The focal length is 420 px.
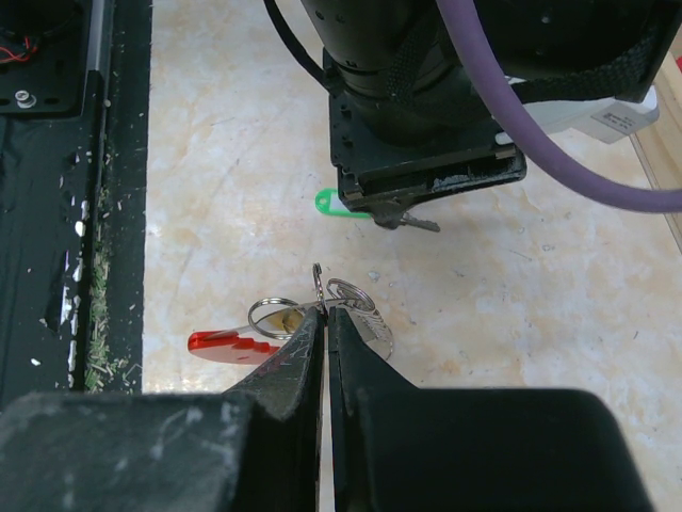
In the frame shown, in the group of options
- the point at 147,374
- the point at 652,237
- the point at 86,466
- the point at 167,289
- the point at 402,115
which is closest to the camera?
the point at 86,466

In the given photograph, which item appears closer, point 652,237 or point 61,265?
point 61,265

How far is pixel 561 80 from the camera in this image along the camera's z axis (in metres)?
0.117

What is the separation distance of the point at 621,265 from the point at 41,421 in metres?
0.394

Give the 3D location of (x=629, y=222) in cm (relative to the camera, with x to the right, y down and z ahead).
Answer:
(24.5, -3.1, 35.0)

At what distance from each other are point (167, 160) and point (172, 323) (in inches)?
5.16

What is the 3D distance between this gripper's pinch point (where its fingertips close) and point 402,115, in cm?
9.7

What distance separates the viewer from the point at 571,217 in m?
0.346

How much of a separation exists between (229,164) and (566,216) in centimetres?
28.0

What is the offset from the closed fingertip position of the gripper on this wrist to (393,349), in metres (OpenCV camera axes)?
(0.041, 0.042, 0.143)

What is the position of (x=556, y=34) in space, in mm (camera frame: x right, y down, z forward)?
(55, -58, 106)

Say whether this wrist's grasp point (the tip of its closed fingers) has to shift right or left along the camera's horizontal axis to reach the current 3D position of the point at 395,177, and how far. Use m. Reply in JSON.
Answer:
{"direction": "right", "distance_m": 0.033}

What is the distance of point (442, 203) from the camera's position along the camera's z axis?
0.338 m

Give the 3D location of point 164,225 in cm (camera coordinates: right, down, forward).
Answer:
(-13.1, -2.5, 30.9)

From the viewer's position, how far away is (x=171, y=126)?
13.36 inches

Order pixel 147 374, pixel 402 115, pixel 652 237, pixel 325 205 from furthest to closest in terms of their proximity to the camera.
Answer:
pixel 652 237 → pixel 325 205 → pixel 147 374 → pixel 402 115

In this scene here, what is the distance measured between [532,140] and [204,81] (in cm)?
32.5

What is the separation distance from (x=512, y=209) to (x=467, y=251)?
5.7 centimetres

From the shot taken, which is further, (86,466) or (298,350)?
(298,350)

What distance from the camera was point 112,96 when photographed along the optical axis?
0.352 meters

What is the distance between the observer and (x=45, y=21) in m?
0.333

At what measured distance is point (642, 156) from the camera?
37.3 centimetres

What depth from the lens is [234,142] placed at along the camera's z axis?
34.0 cm

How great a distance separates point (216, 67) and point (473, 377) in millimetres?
330

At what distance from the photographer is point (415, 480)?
0.030 meters

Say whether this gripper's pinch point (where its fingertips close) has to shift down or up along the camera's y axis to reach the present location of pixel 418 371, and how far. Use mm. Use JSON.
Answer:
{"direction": "down", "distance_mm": 58}

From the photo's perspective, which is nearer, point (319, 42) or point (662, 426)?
point (662, 426)
